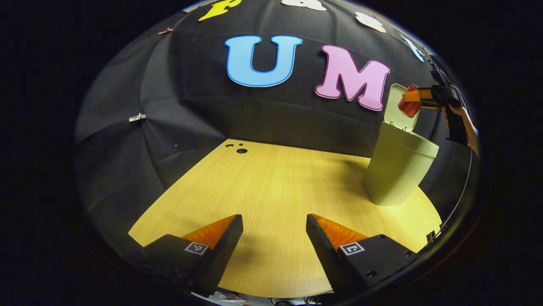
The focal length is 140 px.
Give me the range from the camera to the point at x=199, y=195. Use mm. Leave out the unit.
347
Find the depth of the point at x=290, y=238. Use mm. Leave out the unit.
256
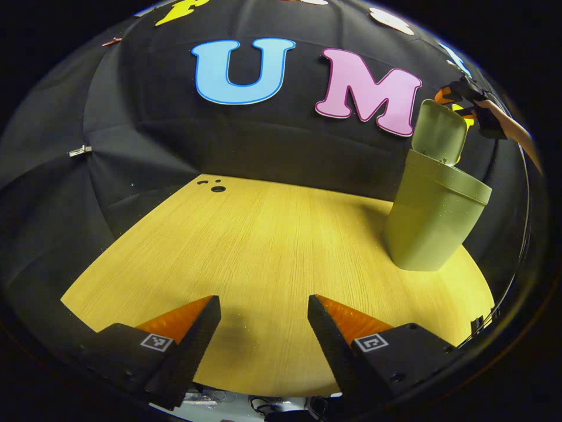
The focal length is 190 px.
Give me the range from the camera to the point at x=212, y=212. Use mm. Leave out the unit.
508
Find the depth of the point at x=360, y=180. Use mm. Leave out the unit.
660
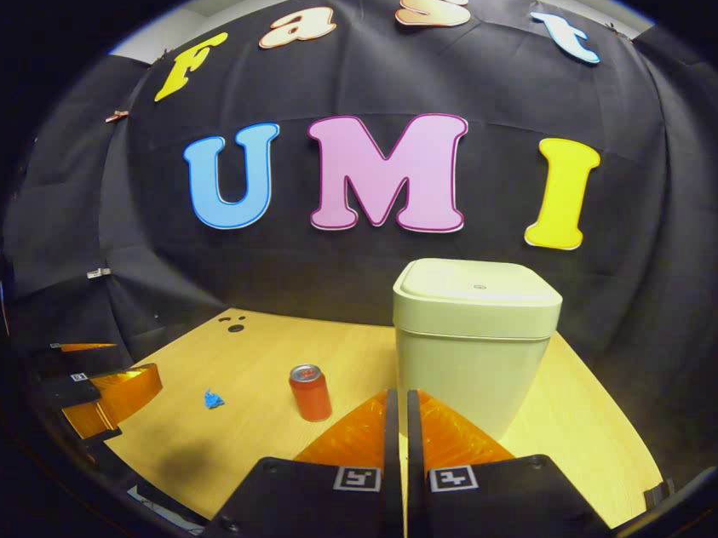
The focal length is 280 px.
Give me the range from the camera to the point at x=531, y=395. Use mm. Leave out the unit.
390
Find the depth of the point at x=535, y=346. Use mm. Leave out the unit.
231
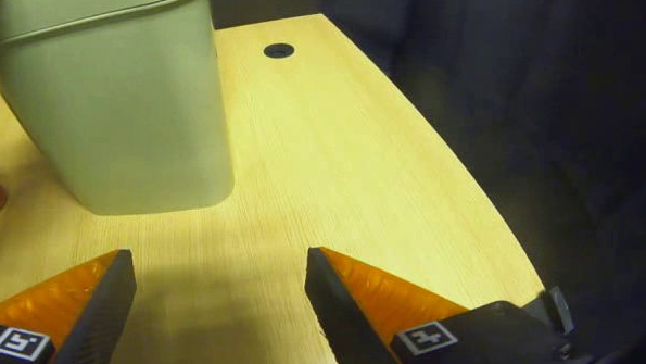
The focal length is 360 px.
Give me the range from the camera to the point at x=429, y=261. Use mm. Leave out the unit.
323
Find the depth of the point at x=235, y=64. Use mm. Leave out the unit.
528
